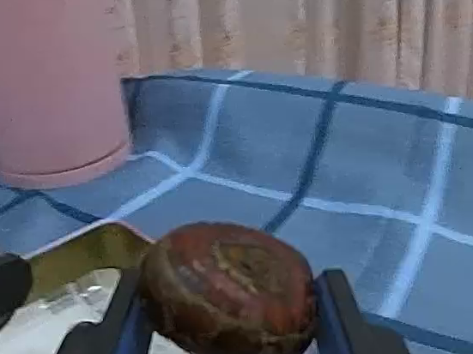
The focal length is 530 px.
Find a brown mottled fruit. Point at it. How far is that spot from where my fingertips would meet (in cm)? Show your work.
Where the fingertips would meet: at (232, 298), depth ≈ 12.9 cm
Brown mottled fruit: at (227, 291), depth ≈ 9.7 cm
Ahead = object depth - fingertip depth = 9.7 - 12.9 = -3.2 cm
Right of the fingertips ≈ -0.1 cm
Down from the fingertips ≈ -1.0 cm
Straight-line distance = sqrt(ahead^2 + right^2 + down^2) = sqrt((-3.2)^2 + (-0.1)^2 + (-1.0)^2) = 3.4 cm
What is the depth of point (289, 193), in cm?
41.4
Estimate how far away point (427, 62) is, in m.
1.621
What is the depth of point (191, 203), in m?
0.408
